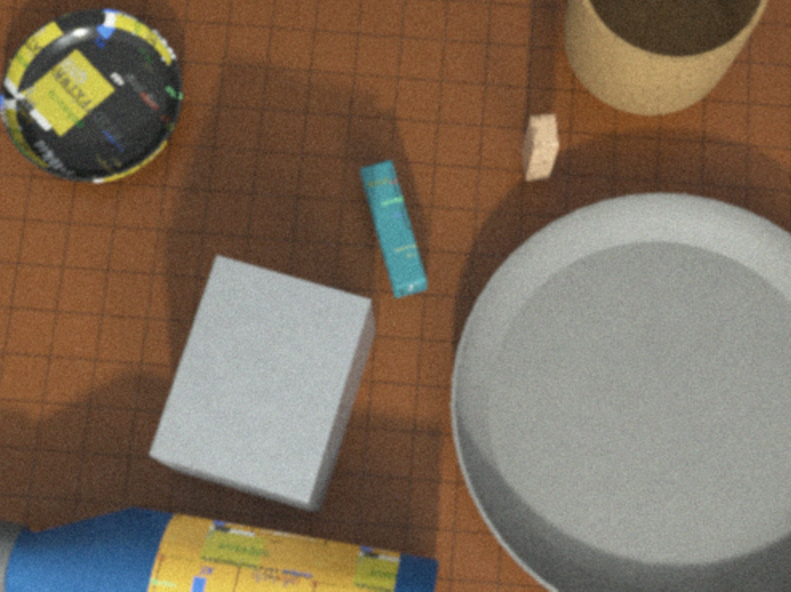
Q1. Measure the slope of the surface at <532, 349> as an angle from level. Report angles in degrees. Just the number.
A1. 0

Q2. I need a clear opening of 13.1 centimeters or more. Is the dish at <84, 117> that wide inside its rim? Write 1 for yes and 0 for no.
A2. 0

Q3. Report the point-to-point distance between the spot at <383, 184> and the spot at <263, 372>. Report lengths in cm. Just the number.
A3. 10.8

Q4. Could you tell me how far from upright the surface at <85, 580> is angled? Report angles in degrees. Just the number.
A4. 66

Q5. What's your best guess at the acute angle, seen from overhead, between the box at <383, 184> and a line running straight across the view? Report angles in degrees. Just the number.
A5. 74

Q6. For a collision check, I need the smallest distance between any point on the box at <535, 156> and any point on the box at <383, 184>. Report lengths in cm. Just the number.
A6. 5.5

